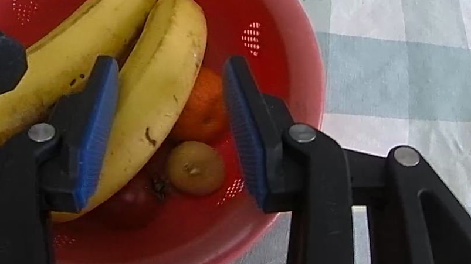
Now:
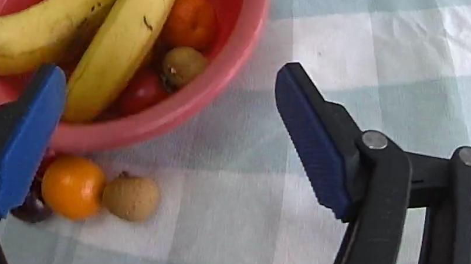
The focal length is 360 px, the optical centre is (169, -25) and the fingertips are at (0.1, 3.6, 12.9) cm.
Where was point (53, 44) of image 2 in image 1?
[13, 130]
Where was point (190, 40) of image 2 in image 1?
[200, 134]
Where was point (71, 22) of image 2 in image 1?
[42, 101]
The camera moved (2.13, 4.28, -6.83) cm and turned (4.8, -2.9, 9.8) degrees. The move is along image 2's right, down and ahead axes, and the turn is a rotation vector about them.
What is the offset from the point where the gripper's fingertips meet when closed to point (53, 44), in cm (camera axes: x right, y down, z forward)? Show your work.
Same point in image 1: (13, 130)
Lens distortion: too large to triangulate
Depth ~ 19.1 cm
Right of the camera ~ -6.5 cm
Down from the camera ~ 3.9 cm
Offset = (right, down, depth) - fingertips = (-6.5, 3.9, 19.1) - (0.1, 3.6, 12.9) = (-6.6, 0.3, 6.2) cm
Between the fingers? no
